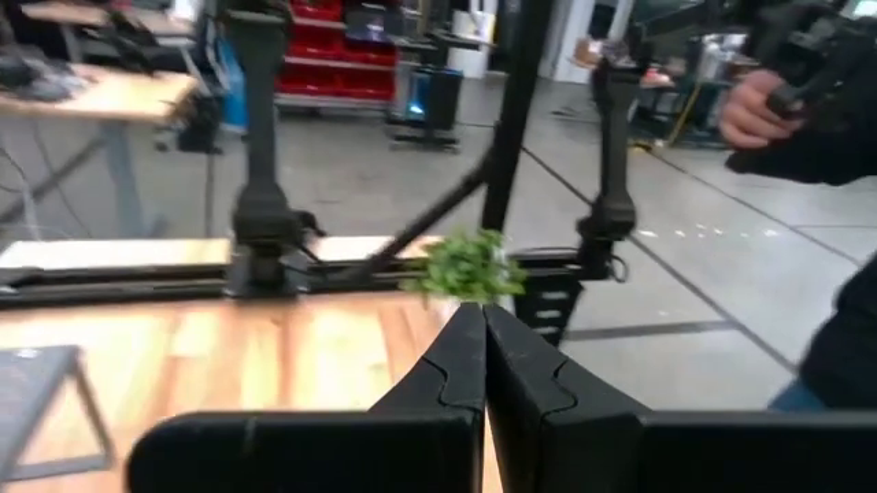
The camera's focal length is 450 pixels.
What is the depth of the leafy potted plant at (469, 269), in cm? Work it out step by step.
True span ~ 14.3 cm
Edge pixels: (414, 292), (504, 256)
Span in the image = sqrt((504 - 414)**2 + (292 - 256)**2) = 97 px
Distance from the camera = focal length * true span / span in the image = 450 * 14.3 / 97 = 66.3 cm
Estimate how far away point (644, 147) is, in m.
5.247
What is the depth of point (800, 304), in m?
2.621
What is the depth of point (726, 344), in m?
2.186
